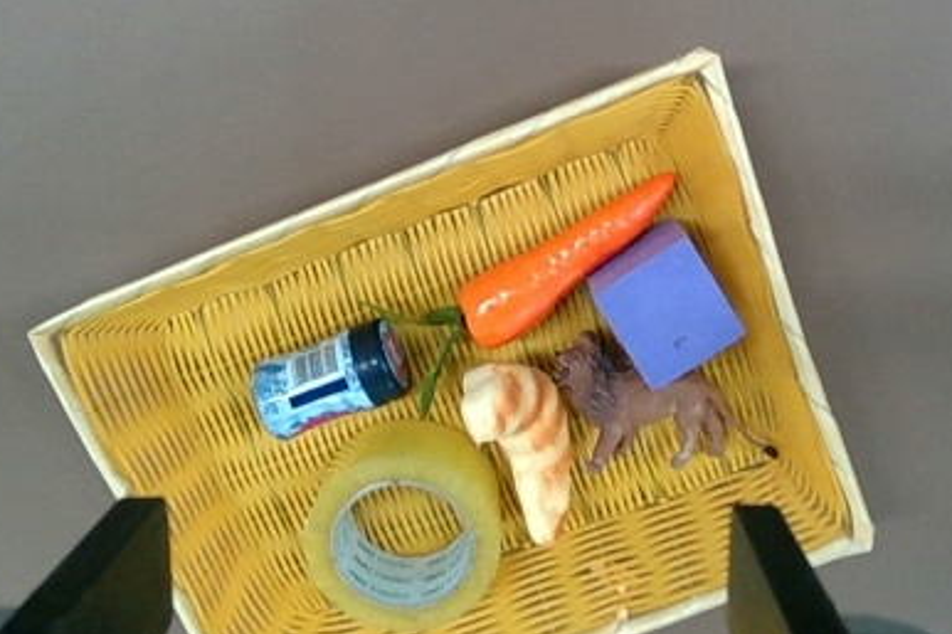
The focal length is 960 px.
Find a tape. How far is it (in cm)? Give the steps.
Position in the image: (398, 593)
Edge pixels: (402, 420), (402, 630)
Size in the image = 630 - 420 = 210 px
Real size ~ 12.0 cm
Distance from the camera = focal length * real size / size in the image = 960 * 12.0 / 210 = 54.9 cm
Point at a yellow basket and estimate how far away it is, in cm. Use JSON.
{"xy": [151, 361], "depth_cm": 55.9}
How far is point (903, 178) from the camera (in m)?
0.541
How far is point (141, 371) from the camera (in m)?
0.552
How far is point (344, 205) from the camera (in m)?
0.485
